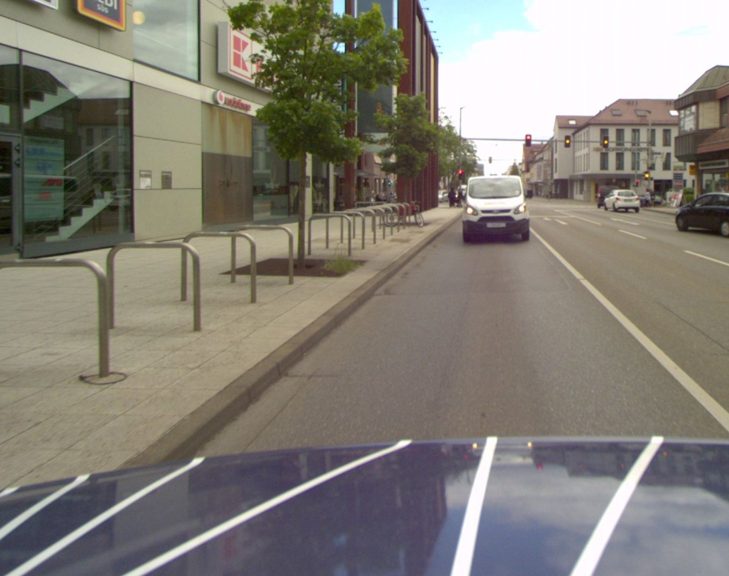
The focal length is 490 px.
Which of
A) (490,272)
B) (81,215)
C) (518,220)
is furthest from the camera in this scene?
(518,220)

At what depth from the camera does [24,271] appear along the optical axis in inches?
408

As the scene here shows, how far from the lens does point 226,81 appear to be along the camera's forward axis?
15626 millimetres

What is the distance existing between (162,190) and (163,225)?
0.91 metres

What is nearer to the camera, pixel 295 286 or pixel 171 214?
pixel 295 286

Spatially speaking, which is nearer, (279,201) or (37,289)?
(37,289)

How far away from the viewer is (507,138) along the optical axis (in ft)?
125

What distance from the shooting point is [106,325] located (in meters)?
6.57

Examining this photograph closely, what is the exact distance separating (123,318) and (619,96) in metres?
70.2

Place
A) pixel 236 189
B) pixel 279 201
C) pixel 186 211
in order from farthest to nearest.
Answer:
pixel 279 201 → pixel 236 189 → pixel 186 211

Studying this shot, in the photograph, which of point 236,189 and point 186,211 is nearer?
point 186,211

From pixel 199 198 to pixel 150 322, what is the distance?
9.09 metres

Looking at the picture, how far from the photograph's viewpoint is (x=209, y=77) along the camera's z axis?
48.8 ft

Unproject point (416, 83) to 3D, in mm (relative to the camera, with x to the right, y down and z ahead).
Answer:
(2840, -11361, 26164)

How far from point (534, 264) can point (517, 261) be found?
557mm

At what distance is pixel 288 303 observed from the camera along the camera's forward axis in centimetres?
737

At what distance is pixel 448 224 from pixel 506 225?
818 centimetres

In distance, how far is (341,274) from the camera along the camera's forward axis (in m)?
9.01

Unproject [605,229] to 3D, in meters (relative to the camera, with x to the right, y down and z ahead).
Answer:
(8.77, -1.97, 16.43)

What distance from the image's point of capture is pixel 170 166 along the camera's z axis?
1381cm

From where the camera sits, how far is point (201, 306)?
739cm

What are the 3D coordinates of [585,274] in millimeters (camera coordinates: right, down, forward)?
(3853, -152, 8065)

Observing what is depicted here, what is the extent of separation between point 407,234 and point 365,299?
372 inches
